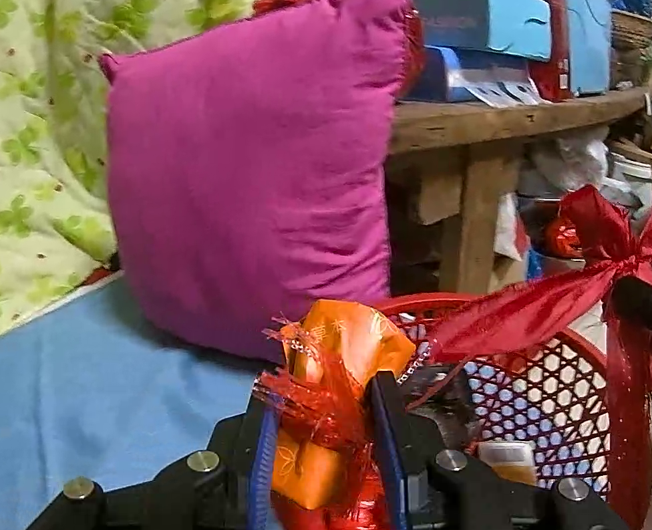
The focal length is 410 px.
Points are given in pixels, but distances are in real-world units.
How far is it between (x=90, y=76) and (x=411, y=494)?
0.812 metres

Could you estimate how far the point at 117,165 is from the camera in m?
0.403

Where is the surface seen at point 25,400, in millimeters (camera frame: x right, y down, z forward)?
(-396, 176, 413)

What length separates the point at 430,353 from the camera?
6.30 inches

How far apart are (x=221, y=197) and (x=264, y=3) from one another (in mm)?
280

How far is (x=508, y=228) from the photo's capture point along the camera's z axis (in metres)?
0.733

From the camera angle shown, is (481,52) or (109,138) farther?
(481,52)

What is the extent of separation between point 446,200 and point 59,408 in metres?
0.560

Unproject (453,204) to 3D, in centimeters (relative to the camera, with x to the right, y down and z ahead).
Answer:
(17.5, -8.4, 54.0)

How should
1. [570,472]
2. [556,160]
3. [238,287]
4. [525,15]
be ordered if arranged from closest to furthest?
[570,472] → [238,287] → [525,15] → [556,160]

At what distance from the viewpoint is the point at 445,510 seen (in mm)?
68

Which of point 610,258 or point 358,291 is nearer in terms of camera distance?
point 610,258

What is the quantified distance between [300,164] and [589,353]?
10.21 inches

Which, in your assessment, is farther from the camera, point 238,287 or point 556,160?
point 556,160

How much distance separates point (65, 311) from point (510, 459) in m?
0.707

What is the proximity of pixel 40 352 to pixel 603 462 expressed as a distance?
702 mm

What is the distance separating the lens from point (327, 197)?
31.7 centimetres

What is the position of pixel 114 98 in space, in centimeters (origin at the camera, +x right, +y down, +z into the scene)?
(-24.2, -19.3, 40.0)

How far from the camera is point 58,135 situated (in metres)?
0.745

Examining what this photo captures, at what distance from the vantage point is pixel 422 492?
72mm

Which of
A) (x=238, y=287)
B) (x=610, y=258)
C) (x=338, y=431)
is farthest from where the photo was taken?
(x=238, y=287)

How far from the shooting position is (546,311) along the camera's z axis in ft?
0.533

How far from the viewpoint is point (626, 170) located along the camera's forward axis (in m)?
1.249
